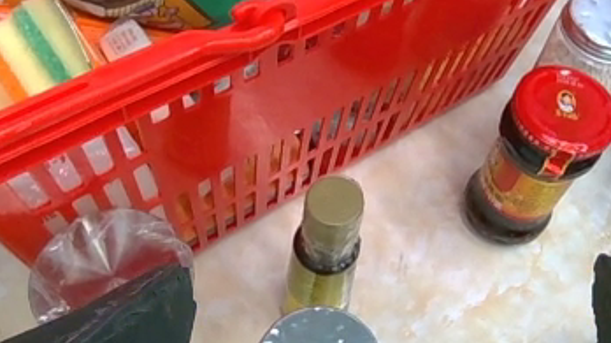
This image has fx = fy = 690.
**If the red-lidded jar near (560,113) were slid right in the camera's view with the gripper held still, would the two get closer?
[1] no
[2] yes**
[1]

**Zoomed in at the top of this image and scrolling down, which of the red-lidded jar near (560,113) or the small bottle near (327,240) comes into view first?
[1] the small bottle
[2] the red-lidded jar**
[2]

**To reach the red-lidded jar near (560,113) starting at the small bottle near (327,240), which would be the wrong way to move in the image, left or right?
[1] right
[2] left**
[2]

